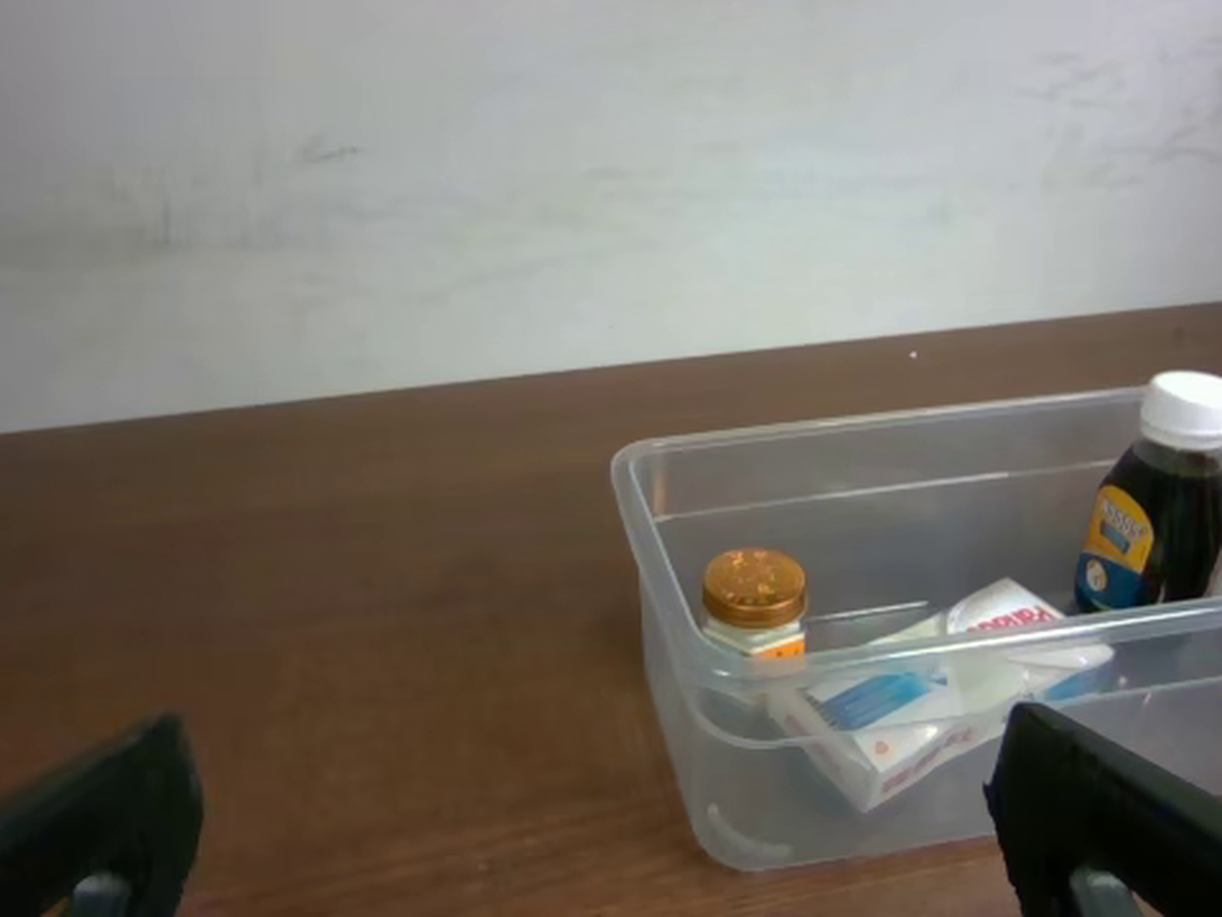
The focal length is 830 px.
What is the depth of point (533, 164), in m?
0.571
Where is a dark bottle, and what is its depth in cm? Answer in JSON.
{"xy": [1151, 546], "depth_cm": 32.5}
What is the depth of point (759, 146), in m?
0.596
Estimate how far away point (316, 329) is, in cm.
59.2
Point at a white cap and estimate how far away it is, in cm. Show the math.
Location: (1192, 398)
Edges: (1181, 446), (1199, 372)
Apparent size = √((1199 - 1181)² + (446 - 372)²) = 76 px
True size ≈ 3.0 cm
Distance from the camera = focal length × true size / apparent size = 830 × 3.0 / 76 = 32.8 cm
